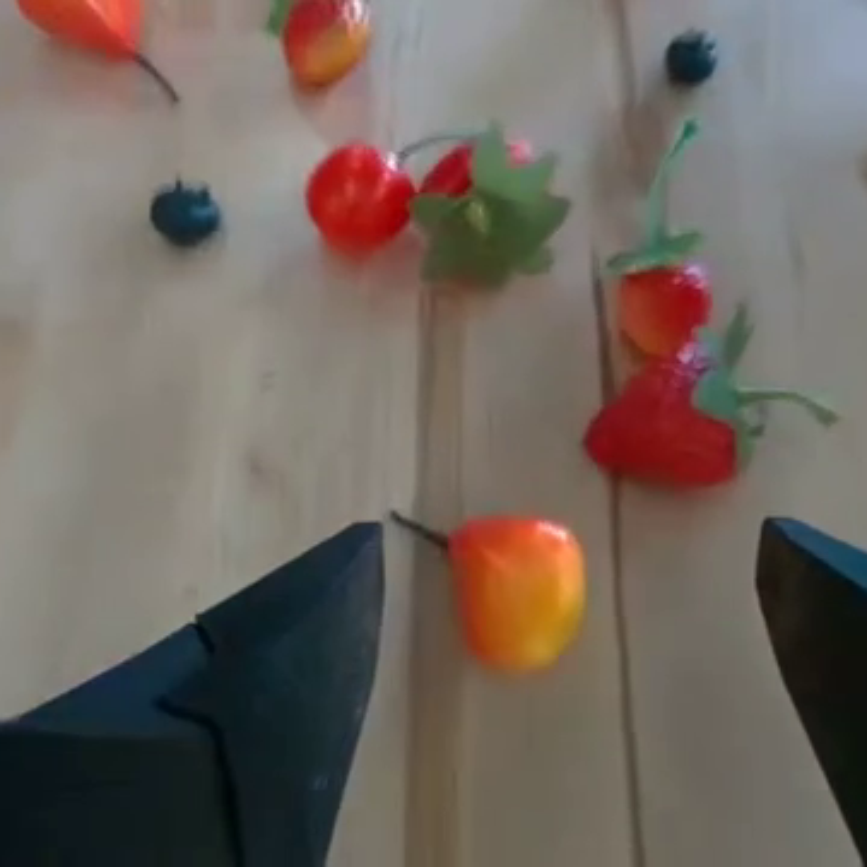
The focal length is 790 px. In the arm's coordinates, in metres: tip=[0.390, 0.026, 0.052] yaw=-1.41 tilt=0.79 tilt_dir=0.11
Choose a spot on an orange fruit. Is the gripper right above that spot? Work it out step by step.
Orange fruit: pixel (518, 591)
Going straight down, the gripper lands at: (557, 618)
Offset right in the image ≈ -0.006 m
Offset up in the image ≈ 0.005 m
Image right, in the arm's axes = (cos(yaw), sin(yaw)) = (cos(-1.41), sin(-1.41)) = (0.160, -0.987)
Image up, in the arm's axes = (-sin(yaw), cos(yaw)) = (0.987, 0.160)
Move = offset right × image right + offset up × image up = -0.006 × (0.160, -0.987) + 0.005 × (0.987, 0.160) = (0.004, 0.007) m
Goal = tip + move = (0.390, 0.026) + (0.004, 0.007) = (0.394, 0.033) m
Length of the move = √(0.004² + 0.007²) = 0.008 m
Lined up (within 0.02 m)? 0.008 < 0.02, so yes
